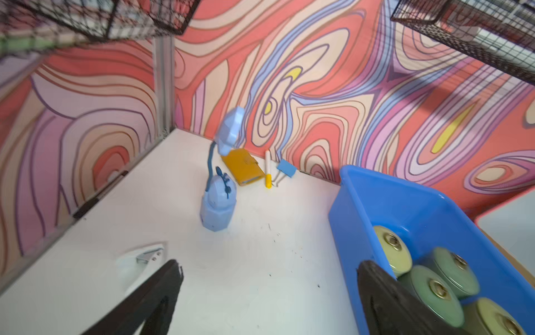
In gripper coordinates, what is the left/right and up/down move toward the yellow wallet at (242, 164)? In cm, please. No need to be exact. 7 cm left, 13 cm down.
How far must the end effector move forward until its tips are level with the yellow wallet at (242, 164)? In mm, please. 367 mm.
